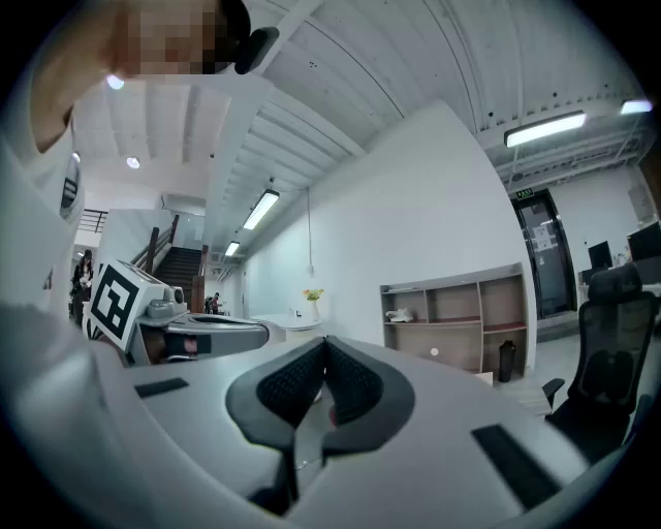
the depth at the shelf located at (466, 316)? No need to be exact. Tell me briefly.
The camera sees the shelf located at (466, 316) at a depth of 30in.
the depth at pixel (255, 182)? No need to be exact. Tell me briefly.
The camera sees pixel (255, 182) at a depth of 81in.
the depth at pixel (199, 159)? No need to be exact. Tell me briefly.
The camera sees pixel (199, 159) at a depth of 59in.
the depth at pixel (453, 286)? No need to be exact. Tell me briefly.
The camera sees pixel (453, 286) at a depth of 33in.
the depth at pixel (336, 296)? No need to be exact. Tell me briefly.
The camera sees pixel (336, 296) at a depth of 64in.
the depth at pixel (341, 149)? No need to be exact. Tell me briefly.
The camera sees pixel (341, 149) at a depth of 65in.
